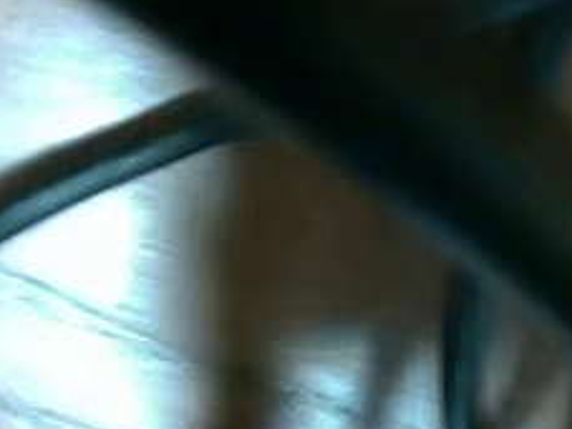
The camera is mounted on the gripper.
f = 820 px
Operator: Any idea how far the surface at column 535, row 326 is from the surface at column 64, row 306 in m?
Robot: Close to 0.050 m.
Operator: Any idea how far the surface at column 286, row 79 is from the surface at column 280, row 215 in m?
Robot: Close to 0.014 m.
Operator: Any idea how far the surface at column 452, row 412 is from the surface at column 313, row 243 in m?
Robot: Close to 0.024 m.
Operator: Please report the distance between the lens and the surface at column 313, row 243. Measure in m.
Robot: Roughly 0.081 m.
